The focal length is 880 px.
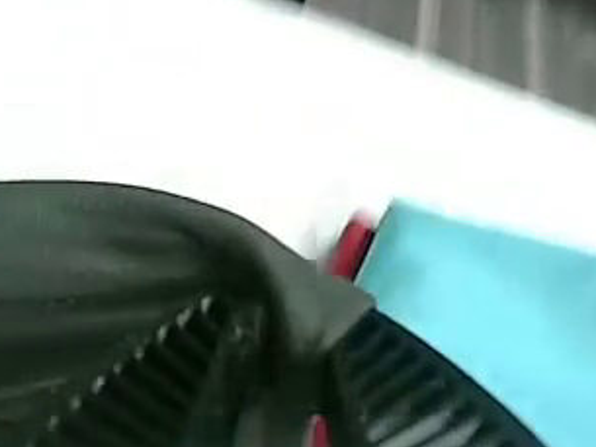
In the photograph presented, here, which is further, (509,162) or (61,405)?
(509,162)

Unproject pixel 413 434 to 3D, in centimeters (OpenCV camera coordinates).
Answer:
(1.3, 2.3, 10.0)

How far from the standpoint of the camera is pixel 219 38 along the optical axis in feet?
1.485

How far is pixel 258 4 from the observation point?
47.4 cm

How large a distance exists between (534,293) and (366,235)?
75 mm

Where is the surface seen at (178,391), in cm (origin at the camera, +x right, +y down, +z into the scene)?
(-1.4, 2.0, 10.7)

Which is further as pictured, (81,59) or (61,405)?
(81,59)

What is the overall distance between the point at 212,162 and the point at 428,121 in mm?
125

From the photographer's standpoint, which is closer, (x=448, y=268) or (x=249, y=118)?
(x=448, y=268)

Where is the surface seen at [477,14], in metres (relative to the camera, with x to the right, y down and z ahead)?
(0.338, -0.393, 1.641)

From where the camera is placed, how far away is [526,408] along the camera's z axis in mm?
319

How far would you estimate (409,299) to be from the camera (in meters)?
0.322

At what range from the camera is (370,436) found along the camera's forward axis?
0.100 metres

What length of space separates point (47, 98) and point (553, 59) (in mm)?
1400

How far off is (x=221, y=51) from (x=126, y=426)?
36.5 cm

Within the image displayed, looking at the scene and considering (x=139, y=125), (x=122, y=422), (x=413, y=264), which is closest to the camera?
(x=122, y=422)

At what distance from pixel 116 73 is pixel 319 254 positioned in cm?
13.1

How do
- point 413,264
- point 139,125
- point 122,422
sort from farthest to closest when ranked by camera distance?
point 139,125 → point 413,264 → point 122,422

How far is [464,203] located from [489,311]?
0.118 meters

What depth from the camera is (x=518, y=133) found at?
0.483 meters

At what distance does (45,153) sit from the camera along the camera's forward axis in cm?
38.7

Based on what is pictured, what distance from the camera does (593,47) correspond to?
169.3cm

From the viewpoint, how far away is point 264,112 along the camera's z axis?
436 millimetres
